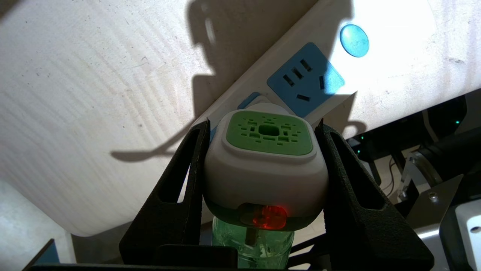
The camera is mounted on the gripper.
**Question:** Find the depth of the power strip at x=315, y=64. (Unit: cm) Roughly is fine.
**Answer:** approximately 14cm

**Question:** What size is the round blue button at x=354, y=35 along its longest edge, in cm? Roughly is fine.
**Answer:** approximately 2cm

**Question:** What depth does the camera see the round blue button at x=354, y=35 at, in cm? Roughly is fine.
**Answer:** approximately 13cm

